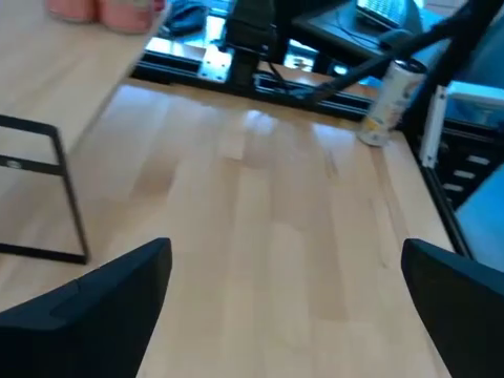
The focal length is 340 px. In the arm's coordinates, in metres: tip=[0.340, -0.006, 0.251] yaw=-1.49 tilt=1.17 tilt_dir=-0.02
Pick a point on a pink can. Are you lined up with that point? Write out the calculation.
Pink can: pixel (126, 15)
Going straight down, the gripper lands: below the picture
Error right in the picture ≈ -0.156 m
Error up in the picture ≈ 0.393 m
Picture right, in the arm's axes = (cos(yaw), sin(yaw)) = (cos(-1.49), sin(-1.49)) = (0.081, -0.997)
Picture up, in the arm's axes = (-sin(yaw), cos(yaw)) = (0.997, 0.081)
Move = error right · picture right + error up · picture up = -0.156 · (0.081, -0.997) + 0.393 · (0.997, 0.081) = (0.379, 0.187) m
Goal = tip + move = (0.340, -0.006) + (0.379, 0.187) = (0.719, 0.181) m
Length of the move = √(0.379² + 0.187²) = 0.423 m
Lined up (within 0.02 m)? 0.423 ≥ 0.02, so no
